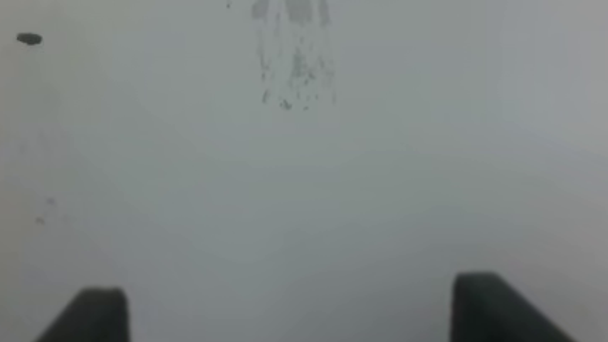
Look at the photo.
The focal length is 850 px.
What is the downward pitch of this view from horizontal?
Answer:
58°
